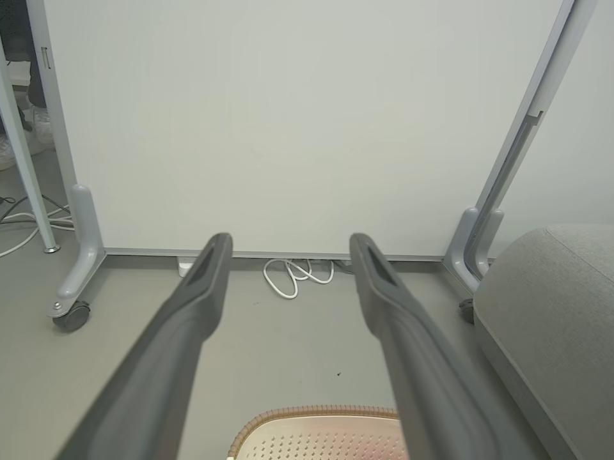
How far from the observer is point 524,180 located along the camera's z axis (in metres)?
0.800

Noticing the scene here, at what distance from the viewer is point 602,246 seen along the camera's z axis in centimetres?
48.8

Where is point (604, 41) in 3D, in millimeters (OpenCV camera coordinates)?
(637, -404, 625)

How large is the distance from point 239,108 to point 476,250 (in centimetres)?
74.3

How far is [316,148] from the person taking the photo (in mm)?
680

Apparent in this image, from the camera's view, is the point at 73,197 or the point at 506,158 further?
the point at 506,158

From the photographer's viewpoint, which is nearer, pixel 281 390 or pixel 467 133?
pixel 281 390

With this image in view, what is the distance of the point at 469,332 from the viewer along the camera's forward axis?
775 millimetres

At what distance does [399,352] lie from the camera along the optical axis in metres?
0.067

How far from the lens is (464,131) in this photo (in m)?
0.705

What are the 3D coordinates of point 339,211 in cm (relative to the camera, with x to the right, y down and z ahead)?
(8.2, -4.5, 77.6)

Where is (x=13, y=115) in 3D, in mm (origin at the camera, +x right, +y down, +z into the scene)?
(-669, -261, 667)

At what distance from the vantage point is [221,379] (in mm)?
590

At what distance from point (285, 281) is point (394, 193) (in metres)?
0.363

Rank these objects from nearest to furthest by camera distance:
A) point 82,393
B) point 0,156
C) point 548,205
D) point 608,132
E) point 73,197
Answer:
point 82,393 → point 73,197 → point 608,132 → point 548,205 → point 0,156

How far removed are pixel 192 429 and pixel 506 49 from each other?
92.4 centimetres

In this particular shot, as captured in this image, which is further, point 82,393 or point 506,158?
point 506,158

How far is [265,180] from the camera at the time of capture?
70.4 cm

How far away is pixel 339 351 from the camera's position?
0.680m

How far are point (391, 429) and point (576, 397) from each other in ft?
0.885

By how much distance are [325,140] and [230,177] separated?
22.5 centimetres

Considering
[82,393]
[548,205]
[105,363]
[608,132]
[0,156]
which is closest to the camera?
[82,393]

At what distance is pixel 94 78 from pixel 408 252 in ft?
2.717
